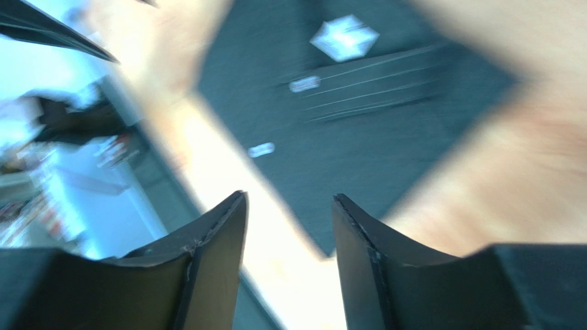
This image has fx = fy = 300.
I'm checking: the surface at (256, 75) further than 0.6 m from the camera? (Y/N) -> N
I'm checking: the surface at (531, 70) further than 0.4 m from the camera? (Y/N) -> N
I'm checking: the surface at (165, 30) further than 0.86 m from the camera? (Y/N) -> N
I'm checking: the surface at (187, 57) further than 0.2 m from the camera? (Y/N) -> Y
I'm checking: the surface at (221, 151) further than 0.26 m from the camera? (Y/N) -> Y
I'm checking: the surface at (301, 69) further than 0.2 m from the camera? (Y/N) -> Y
